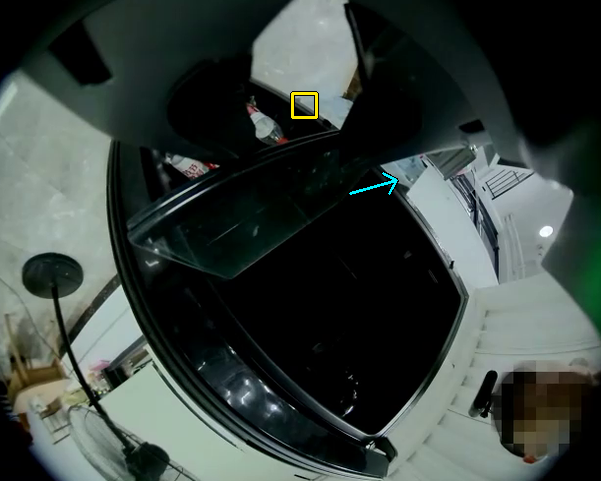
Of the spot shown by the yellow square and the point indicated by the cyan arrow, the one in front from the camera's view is the spot shown by the yellow square.
